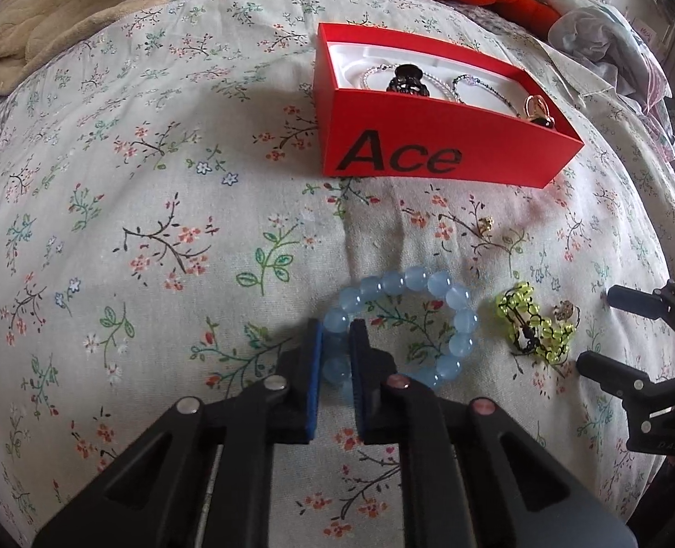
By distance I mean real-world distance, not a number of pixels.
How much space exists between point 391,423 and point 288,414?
2.8 cm

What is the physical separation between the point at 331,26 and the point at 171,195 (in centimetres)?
14.5

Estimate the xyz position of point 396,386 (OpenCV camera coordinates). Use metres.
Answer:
(0.017, 0.033, 0.077)

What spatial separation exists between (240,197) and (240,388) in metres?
0.10

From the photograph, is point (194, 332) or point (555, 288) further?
point (555, 288)

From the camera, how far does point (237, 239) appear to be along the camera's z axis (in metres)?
0.13

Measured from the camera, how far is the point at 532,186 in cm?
17.1

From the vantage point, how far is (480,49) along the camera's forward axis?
27.7 cm

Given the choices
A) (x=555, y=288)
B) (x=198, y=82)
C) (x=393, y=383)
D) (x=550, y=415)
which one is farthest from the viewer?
(x=198, y=82)

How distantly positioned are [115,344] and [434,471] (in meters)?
0.14

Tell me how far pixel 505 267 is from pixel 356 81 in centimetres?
13.5

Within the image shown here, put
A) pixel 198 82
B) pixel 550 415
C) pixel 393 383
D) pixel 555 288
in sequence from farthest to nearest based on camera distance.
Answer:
pixel 198 82
pixel 555 288
pixel 550 415
pixel 393 383

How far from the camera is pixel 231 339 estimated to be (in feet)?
0.37

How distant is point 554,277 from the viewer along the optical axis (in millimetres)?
142

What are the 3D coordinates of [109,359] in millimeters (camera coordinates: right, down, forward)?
(-109, 43, 98)

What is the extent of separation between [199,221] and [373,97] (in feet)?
0.34

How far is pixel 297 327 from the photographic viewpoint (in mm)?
121

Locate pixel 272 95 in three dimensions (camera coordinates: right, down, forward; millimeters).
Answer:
(-47, -128, 170)

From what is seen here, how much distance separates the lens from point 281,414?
0.07 metres

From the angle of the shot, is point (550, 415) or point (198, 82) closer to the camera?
point (550, 415)

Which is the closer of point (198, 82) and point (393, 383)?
point (393, 383)

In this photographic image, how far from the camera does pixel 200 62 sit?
0.22 meters

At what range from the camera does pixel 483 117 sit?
0.364 ft
